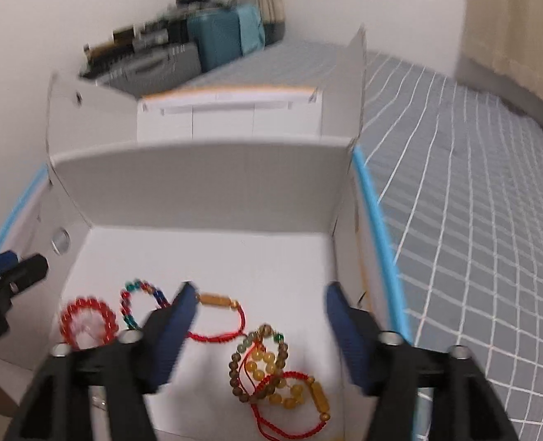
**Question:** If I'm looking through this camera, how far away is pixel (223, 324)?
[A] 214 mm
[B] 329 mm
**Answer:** A

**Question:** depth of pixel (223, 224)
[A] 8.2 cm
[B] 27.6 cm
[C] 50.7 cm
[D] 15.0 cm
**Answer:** B

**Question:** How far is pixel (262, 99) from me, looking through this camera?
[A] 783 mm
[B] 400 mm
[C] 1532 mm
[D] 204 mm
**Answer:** B

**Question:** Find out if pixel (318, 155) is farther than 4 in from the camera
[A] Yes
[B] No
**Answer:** A

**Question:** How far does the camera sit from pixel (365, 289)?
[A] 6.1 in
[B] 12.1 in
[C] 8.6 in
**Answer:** A

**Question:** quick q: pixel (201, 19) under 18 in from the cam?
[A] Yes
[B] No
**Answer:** B

